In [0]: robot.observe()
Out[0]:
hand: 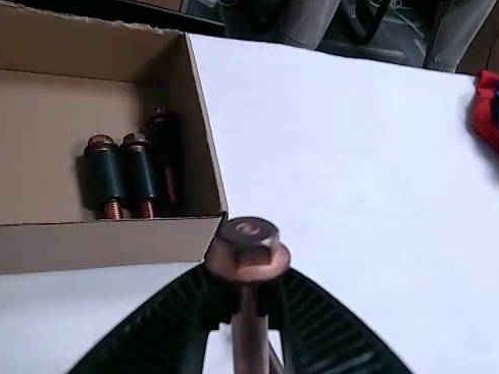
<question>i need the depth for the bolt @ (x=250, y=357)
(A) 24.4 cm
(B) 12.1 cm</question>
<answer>(B) 12.1 cm</answer>
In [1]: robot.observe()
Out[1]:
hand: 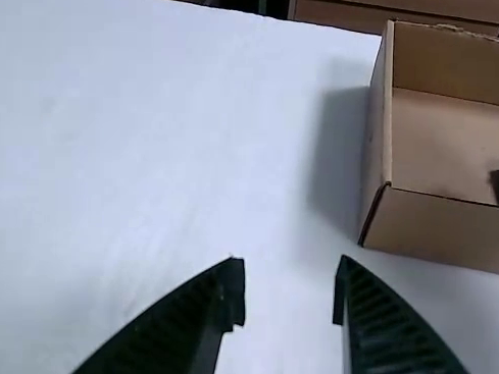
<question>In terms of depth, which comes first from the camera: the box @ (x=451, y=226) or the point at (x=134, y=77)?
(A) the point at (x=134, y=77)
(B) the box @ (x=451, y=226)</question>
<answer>(B) the box @ (x=451, y=226)</answer>
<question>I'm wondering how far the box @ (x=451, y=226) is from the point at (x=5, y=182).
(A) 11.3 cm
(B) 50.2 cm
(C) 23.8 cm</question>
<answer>(C) 23.8 cm</answer>
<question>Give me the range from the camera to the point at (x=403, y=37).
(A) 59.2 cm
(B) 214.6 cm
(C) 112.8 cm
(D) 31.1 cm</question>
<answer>(D) 31.1 cm</answer>
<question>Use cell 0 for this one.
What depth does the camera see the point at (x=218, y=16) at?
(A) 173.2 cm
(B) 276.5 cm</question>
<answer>(A) 173.2 cm</answer>
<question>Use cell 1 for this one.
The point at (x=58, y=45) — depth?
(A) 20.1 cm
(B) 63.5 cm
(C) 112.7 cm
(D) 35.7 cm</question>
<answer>(D) 35.7 cm</answer>
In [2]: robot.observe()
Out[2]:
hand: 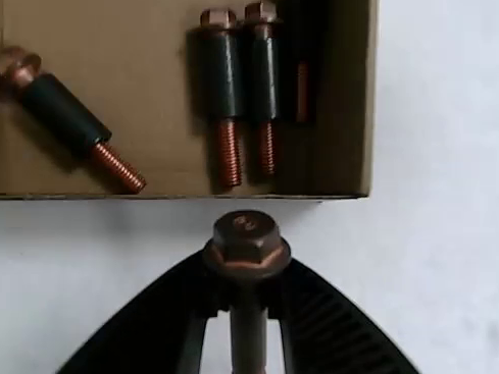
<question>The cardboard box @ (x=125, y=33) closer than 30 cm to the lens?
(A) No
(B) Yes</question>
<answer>(B) Yes</answer>
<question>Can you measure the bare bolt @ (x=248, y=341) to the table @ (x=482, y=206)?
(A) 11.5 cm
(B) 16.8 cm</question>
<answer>(B) 16.8 cm</answer>
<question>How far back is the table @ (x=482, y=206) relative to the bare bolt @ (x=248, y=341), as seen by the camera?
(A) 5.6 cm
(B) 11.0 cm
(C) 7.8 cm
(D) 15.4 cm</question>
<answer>(B) 11.0 cm</answer>
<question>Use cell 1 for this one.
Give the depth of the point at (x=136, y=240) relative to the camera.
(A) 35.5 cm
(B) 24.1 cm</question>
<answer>(B) 24.1 cm</answer>
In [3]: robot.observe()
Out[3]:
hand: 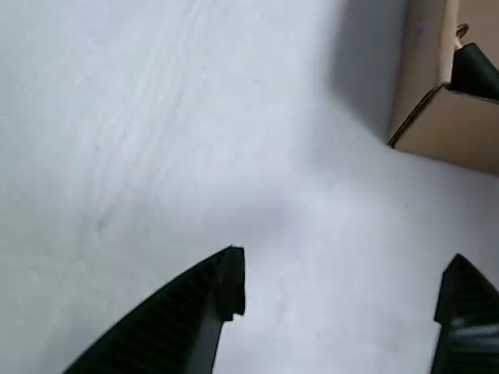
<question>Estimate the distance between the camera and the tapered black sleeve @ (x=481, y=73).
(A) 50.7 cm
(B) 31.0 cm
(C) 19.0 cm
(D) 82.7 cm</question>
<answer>(C) 19.0 cm</answer>
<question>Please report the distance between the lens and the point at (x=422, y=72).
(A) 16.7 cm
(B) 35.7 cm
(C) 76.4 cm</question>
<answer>(A) 16.7 cm</answer>
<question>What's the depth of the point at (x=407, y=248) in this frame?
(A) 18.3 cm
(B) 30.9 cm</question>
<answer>(A) 18.3 cm</answer>
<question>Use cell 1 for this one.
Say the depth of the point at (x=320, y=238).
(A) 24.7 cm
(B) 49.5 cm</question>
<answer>(A) 24.7 cm</answer>
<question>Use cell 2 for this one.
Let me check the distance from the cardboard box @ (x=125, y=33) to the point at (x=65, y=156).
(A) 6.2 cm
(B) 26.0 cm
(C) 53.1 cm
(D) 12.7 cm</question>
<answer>(A) 6.2 cm</answer>
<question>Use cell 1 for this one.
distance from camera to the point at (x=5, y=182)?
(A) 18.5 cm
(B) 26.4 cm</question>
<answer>(B) 26.4 cm</answer>
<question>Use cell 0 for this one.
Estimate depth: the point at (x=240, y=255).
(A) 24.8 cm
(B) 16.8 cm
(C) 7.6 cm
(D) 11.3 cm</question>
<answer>(D) 11.3 cm</answer>
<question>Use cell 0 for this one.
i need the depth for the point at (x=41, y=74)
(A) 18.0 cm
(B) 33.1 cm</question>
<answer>(B) 33.1 cm</answer>
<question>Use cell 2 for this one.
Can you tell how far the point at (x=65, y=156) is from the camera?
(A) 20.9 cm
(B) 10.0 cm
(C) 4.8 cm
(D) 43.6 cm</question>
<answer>(A) 20.9 cm</answer>
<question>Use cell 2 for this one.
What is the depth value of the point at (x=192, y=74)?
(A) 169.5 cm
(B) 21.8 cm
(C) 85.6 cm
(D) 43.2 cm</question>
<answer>(B) 21.8 cm</answer>
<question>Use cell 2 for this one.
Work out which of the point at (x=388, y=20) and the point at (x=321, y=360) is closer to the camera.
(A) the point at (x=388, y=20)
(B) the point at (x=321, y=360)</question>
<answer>(B) the point at (x=321, y=360)</answer>
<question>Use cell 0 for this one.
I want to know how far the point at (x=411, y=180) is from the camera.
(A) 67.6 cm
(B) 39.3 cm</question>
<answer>(B) 39.3 cm</answer>
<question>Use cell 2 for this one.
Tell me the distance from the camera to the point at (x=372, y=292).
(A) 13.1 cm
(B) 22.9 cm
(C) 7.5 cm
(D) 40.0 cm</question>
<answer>(B) 22.9 cm</answer>
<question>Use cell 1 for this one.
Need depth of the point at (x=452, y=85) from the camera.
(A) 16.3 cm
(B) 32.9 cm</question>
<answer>(B) 32.9 cm</answer>
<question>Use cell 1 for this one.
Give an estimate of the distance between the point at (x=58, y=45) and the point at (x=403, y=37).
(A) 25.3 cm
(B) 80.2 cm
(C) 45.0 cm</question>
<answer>(A) 25.3 cm</answer>
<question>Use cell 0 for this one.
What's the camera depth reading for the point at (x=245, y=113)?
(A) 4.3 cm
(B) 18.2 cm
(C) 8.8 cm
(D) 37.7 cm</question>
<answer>(D) 37.7 cm</answer>
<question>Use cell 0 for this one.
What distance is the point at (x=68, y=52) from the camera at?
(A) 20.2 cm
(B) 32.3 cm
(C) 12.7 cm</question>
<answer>(B) 32.3 cm</answer>
